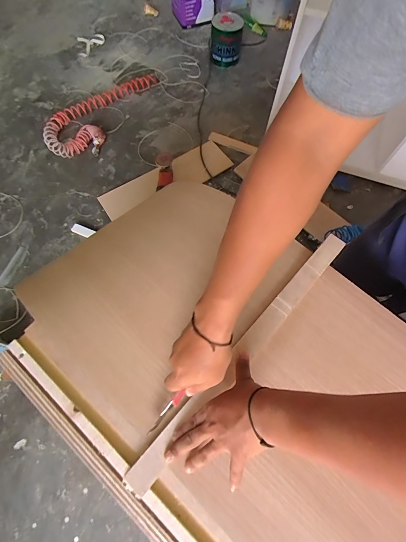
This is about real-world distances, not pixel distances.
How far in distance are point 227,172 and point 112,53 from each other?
118.9cm

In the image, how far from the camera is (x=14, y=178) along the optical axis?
1562 millimetres

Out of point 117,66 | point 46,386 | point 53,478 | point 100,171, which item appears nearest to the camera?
point 46,386

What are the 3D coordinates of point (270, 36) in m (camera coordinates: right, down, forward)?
(0.466, -1.628, 1.952)

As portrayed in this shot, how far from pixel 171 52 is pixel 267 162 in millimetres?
2066

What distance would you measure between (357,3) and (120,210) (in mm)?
1311

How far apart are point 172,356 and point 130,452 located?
0.534 ft

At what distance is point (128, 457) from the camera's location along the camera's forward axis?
15.73 inches

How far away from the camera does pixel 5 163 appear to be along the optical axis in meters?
1.510

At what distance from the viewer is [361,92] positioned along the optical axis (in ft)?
0.702

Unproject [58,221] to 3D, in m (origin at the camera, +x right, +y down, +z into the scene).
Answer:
(-0.694, -0.240, 1.354)

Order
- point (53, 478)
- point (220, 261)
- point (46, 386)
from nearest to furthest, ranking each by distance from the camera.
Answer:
point (220, 261) < point (46, 386) < point (53, 478)

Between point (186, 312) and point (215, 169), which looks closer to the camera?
point (186, 312)

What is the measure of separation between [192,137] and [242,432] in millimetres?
1519

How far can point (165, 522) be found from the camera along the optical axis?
0.377 m

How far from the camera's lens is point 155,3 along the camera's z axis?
2135mm

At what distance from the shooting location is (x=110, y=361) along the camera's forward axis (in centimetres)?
44.0

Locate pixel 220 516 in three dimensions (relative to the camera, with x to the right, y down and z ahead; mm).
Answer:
(23, 326, 373)

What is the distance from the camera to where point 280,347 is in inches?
18.28

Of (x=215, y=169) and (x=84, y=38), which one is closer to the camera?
(x=215, y=169)

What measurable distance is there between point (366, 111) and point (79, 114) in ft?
5.754

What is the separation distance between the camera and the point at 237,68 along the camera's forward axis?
1.787 meters

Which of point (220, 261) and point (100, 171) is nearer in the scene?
point (220, 261)
